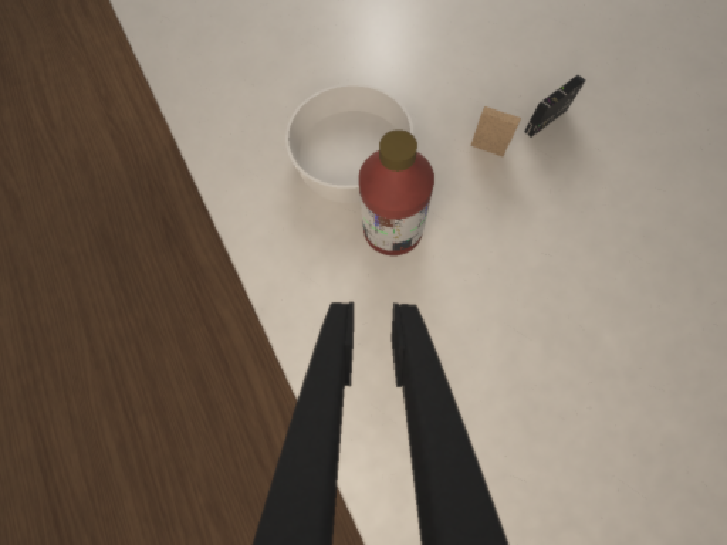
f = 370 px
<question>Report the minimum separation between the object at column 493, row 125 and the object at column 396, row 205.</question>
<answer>113 mm</answer>
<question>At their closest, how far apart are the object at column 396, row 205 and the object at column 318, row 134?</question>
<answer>6 mm</answer>
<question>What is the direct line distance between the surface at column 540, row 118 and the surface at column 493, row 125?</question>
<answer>62 mm</answer>
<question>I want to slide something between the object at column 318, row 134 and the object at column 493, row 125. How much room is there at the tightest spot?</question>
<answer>73 mm</answer>
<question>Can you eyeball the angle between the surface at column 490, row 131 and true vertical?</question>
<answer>0°</answer>
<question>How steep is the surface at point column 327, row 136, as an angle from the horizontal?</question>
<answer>0°</answer>
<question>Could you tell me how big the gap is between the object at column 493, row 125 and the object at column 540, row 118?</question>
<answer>35 mm</answer>
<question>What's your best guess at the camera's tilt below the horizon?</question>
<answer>70°</answer>
